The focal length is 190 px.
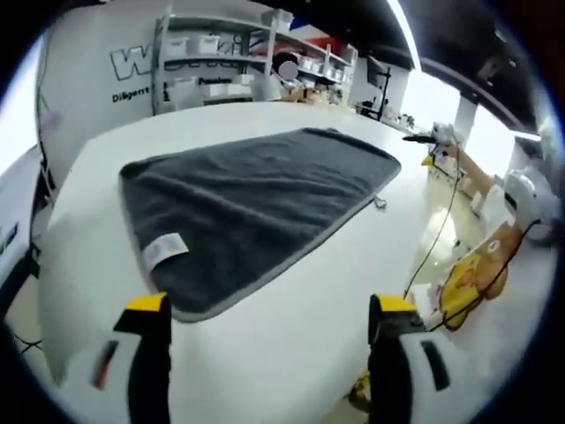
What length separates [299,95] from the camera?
1387 millimetres

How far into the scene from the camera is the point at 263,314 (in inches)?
5.73

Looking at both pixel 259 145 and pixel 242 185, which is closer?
pixel 242 185

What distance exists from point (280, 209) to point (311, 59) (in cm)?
365.4

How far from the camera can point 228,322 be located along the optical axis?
0.134 m

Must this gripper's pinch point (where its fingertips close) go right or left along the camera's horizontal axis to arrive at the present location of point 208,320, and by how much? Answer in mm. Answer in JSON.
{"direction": "left", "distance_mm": 57}

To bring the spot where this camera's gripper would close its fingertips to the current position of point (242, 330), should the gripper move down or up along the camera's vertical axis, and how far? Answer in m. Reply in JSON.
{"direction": "down", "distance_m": 0.049}

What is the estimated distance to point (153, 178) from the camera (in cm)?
25.7

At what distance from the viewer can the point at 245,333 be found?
129mm

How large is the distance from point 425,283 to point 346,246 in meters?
0.130

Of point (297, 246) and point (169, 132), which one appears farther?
point (169, 132)

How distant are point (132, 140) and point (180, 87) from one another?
1081 mm

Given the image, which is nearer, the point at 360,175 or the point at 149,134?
the point at 360,175

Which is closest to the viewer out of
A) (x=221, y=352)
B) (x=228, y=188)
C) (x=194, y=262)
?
(x=221, y=352)

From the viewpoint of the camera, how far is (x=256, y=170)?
31.7 centimetres

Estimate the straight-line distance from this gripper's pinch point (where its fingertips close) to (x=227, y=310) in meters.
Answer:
0.059

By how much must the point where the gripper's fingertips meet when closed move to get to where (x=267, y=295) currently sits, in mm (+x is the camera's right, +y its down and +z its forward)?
(-7, 27, 36)

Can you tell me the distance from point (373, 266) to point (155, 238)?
259mm

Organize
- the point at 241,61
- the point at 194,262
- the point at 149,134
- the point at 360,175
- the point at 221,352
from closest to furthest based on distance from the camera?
the point at 221,352 → the point at 194,262 → the point at 360,175 → the point at 149,134 → the point at 241,61

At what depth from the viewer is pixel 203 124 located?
1.910 ft

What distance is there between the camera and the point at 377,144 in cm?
67.3

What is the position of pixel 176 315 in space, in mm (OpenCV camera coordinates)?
(-89, 91, 126)

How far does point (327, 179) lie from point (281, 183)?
94 millimetres

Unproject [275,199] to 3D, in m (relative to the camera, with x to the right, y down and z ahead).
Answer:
(-0.003, -0.018, 0.258)

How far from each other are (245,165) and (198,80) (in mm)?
2700

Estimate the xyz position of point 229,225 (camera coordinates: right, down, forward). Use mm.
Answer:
(-56, 16, 207)

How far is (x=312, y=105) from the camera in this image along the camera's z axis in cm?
138.0
